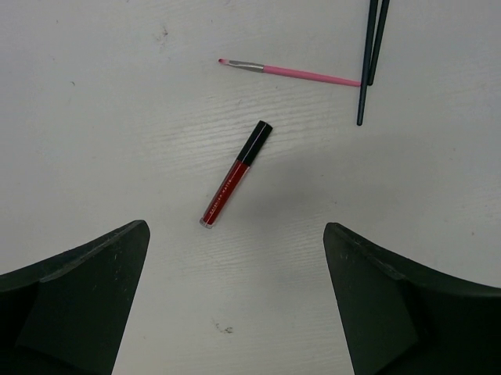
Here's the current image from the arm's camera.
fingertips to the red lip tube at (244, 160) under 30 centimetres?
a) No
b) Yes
b)
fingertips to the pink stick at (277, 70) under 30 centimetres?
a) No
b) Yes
b)
